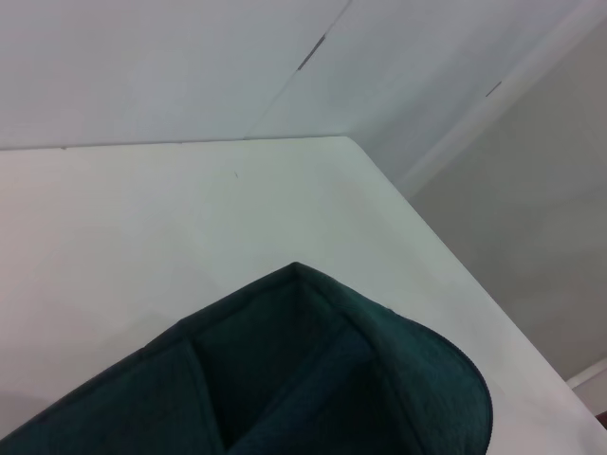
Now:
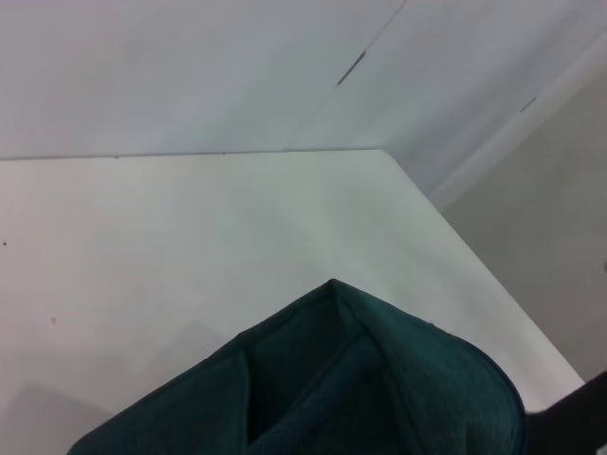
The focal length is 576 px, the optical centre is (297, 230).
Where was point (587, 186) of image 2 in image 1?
[551, 171]
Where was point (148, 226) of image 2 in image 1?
[97, 218]
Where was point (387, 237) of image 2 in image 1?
[351, 226]
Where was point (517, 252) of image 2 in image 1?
[483, 238]
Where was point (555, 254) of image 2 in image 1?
[520, 239]
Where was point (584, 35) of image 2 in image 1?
[547, 20]
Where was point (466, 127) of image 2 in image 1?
[431, 114]
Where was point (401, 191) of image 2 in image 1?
[366, 179]
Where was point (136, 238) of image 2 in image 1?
[83, 231]
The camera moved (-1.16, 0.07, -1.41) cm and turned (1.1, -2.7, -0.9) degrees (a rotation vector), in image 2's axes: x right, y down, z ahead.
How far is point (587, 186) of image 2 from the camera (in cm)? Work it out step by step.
In image 1: (551, 171)
Lens distortion: small
Without the rotation = (551, 171) rotated by (-1.1, 2.7, 0.9) degrees = (584, 185)
Shift in x = 584 - 587 = -3 px, too small to triangulate
Estimated depth ~ 143.4 cm
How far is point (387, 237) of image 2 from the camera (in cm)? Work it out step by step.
In image 1: (351, 226)
Lens distortion: small
Without the rotation = (351, 226) rotated by (-1.1, 2.7, 0.9) degrees = (378, 238)
Shift in x = 378 - 387 = -9 px, too small to triangulate
Estimated depth ~ 70.2 cm
